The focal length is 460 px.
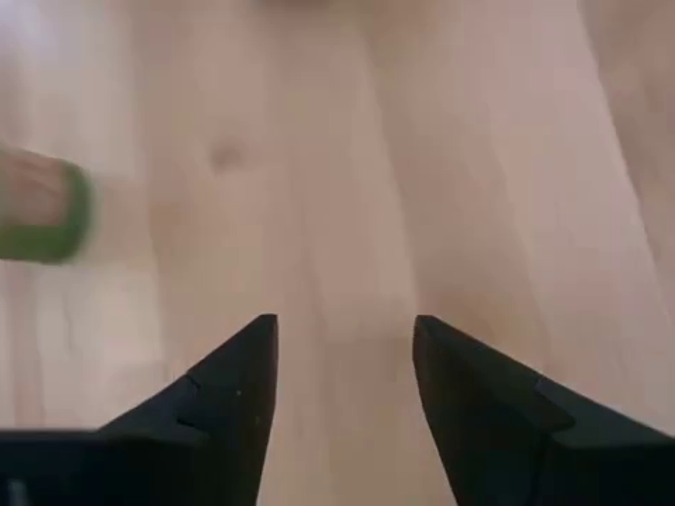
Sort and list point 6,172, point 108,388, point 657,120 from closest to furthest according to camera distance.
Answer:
1. point 657,120
2. point 6,172
3. point 108,388

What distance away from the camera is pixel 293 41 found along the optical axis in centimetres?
24.0

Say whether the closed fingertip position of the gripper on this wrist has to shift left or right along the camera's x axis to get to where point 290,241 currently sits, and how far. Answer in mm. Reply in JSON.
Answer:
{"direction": "left", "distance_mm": 28}

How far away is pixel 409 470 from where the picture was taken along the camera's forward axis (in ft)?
0.683

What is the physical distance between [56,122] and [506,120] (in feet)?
0.877

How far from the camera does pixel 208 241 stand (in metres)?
0.246

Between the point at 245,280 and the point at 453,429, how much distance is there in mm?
173

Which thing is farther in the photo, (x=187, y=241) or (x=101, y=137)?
(x=101, y=137)

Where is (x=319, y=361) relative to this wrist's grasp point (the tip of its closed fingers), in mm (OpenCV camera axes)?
(-12, 34, 114)

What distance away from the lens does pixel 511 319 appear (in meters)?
0.202

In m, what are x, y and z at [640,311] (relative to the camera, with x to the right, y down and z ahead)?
(0.120, 0.023, 0.189)

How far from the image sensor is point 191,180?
0.826 ft

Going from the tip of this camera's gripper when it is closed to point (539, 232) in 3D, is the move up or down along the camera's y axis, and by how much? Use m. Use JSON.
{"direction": "up", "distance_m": 0.028}

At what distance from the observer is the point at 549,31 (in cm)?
20.6

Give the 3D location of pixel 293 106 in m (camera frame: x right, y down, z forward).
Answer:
(-0.023, -0.076, 0.238)

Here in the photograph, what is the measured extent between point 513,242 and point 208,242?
152mm

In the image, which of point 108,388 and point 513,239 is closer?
point 513,239

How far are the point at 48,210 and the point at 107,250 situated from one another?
0.127 feet

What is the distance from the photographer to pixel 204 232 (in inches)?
9.73

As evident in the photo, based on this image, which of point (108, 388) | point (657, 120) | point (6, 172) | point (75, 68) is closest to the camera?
point (657, 120)

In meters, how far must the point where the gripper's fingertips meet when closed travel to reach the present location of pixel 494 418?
0.045

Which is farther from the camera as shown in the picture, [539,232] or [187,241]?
[187,241]

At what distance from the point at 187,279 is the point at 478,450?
0.675 ft

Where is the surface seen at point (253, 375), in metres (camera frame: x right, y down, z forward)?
(-0.013, 0.019, 0.069)

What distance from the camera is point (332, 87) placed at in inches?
9.14

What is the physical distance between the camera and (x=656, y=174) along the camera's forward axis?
0.191m

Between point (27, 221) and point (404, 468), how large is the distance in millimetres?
228
